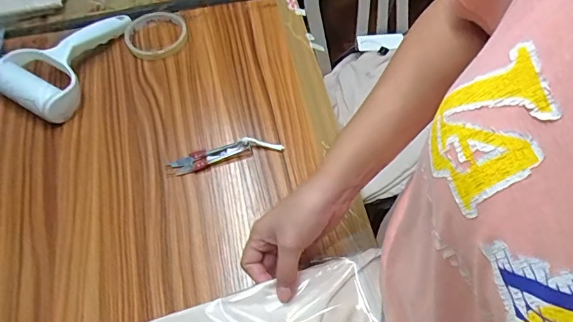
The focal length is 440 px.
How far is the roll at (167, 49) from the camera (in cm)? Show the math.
Opposite edges: (123, 35), (187, 35)
Physical size ≈ 9.2 cm
Size in the image = 187 - 123 = 64 px
Depth = focal length * physical size / size in the image = 440 * 9.2 / 64 = 63.2 cm
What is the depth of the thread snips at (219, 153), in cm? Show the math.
Opposite edges: (170, 170), (281, 144)
Physical size ≈ 13.8 cm
Size in the image = sqrt((281 - 170)^2 + (170 - 144)^2) = 114 px
Depth = focal length * physical size / size in the image = 440 * 13.8 / 114 = 53.3 cm
